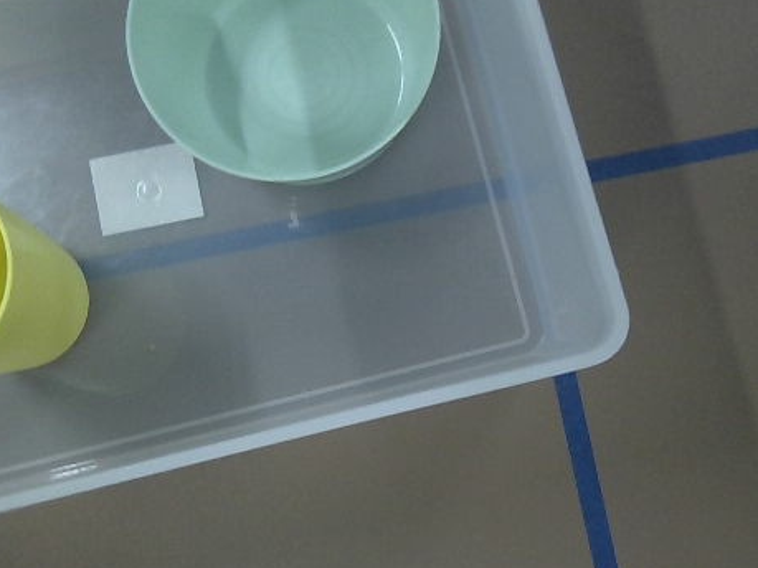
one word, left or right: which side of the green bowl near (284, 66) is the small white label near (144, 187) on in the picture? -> left
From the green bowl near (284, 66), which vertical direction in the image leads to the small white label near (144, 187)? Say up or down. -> down
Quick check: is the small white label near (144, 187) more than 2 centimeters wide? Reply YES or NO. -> YES
